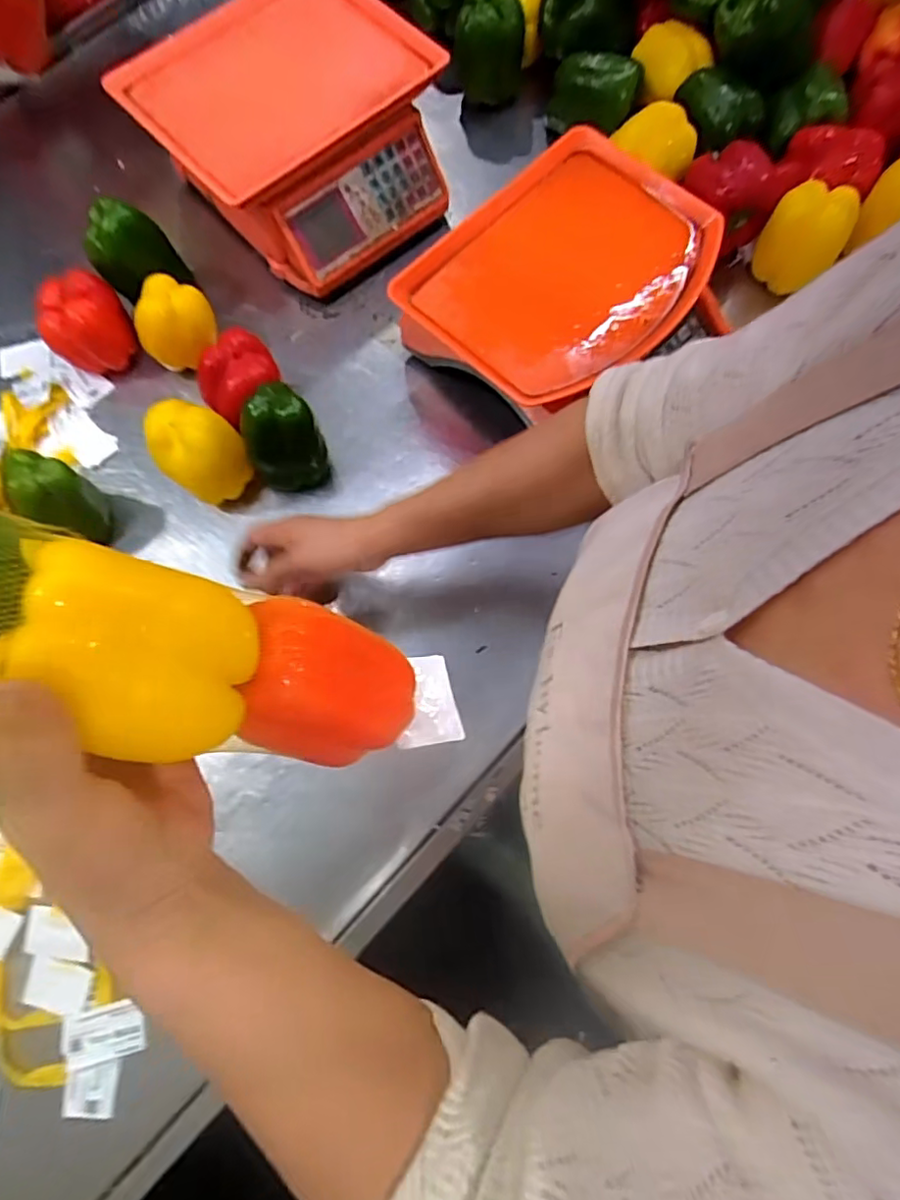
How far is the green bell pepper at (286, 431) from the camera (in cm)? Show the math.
Edge pixels: (263, 385), (303, 493)
Real size: about 11.7 cm
Size in pixels = sqrt((303 - 263)^2 + (493 - 385)^2) = 115 px
Focal length: about 580 px
Depth = focal length * real size / size in pixels = 580 * 11.7 / 115 = 59.0 cm
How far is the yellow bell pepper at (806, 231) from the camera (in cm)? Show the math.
Edge pixels: (843, 185), (777, 296)
Real size: about 14.5 cm
Size in pixels = sqrt((843 - 777)^2 + (296 - 185)^2) = 129 px
Depth = focal length * real size / size in pixels = 580 * 14.5 / 129 = 65.2 cm
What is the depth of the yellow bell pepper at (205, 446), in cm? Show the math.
Edge pixels: (146, 412), (248, 486)
Real size: about 12.8 cm
Size in pixels = sqrt((248 - 146)^2 + (486 - 412)^2) = 126 px
Depth = focal length * real size / size in pixels = 580 * 12.8 / 126 = 58.9 cm
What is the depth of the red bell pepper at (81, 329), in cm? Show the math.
Edge pixels: (86, 269), (86, 372)
Real size: about 11.5 cm
Size in pixels = 372 - 269 = 103 px
Depth = focal length * real size / size in pixels = 580 * 11.5 / 103 = 64.8 cm
